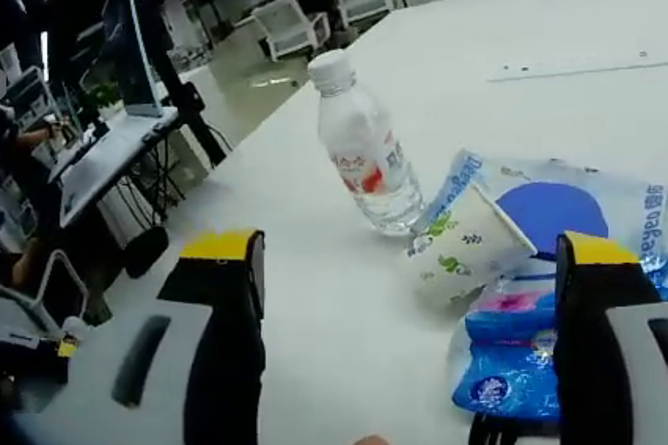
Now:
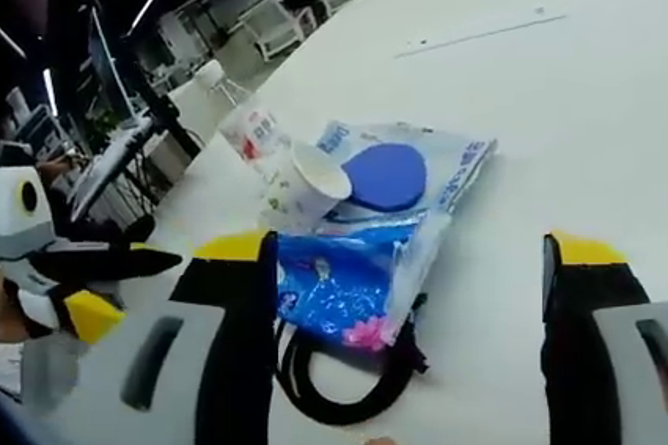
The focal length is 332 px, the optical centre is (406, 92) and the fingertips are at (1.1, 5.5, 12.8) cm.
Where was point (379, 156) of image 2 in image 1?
[540, 196]
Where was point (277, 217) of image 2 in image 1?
[450, 279]
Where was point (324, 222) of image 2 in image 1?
[502, 281]
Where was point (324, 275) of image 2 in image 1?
[547, 352]
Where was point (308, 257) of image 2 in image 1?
[523, 332]
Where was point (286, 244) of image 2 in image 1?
[485, 321]
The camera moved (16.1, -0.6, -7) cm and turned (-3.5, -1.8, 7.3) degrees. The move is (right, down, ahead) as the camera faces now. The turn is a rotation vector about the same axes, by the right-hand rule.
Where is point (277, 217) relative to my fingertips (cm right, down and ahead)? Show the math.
Match in image 1: (450, 279)
Lens distortion: too large to triangulate
Estimated depth ≈ 25.7 cm
Right of the camera ≈ -11.2 cm
Down from the camera ≈ 10.9 cm
Offset = (right, down, depth) − fingertips = (-11.2, 10.9, 25.7) − (1.1, 5.5, 12.8) = (-12.3, 5.4, 12.9) cm
Is that point where the fingertips would close? no
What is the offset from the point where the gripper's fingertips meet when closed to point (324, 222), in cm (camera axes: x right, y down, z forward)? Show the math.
Match in image 1: (502, 281)
Lens distortion: too large to triangulate
Estimated depth ≈ 28.0 cm
Right of the camera ≈ -7.5 cm
Down from the camera ≈ 11.9 cm
Offset = (right, down, depth) − fingertips = (-7.5, 11.9, 28.0) − (1.1, 5.5, 12.8) = (-8.6, 6.4, 15.2) cm
Is that point where the fingertips would close? no
